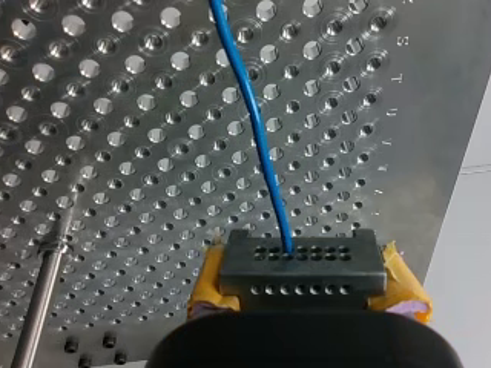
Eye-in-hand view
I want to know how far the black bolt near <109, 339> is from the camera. 37.1 centimetres.
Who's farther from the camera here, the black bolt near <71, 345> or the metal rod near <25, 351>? The black bolt.
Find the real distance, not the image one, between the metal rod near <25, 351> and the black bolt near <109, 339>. 13.4 centimetres.
